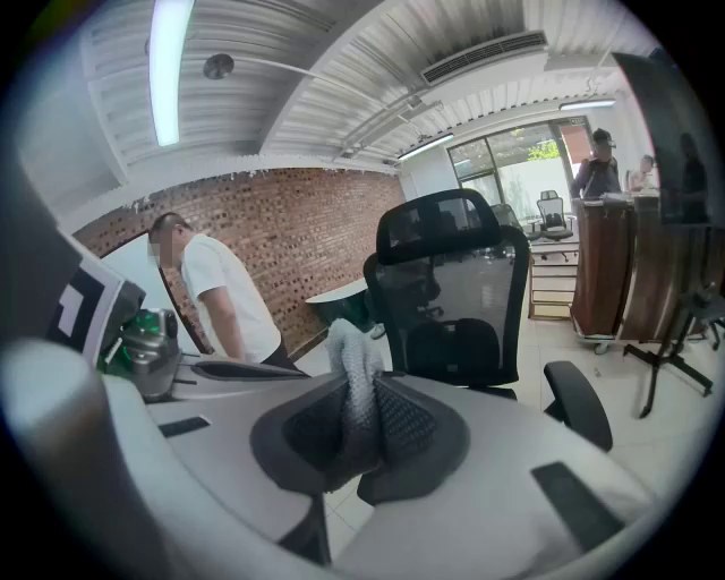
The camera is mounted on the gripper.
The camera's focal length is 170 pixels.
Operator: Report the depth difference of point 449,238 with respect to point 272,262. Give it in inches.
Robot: -54.6
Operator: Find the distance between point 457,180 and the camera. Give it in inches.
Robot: 117.4
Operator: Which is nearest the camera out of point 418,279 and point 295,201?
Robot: point 418,279
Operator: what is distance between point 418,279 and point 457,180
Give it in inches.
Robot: 150.2
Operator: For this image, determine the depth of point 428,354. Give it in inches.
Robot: 21.0
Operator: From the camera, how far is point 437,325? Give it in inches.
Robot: 19.7
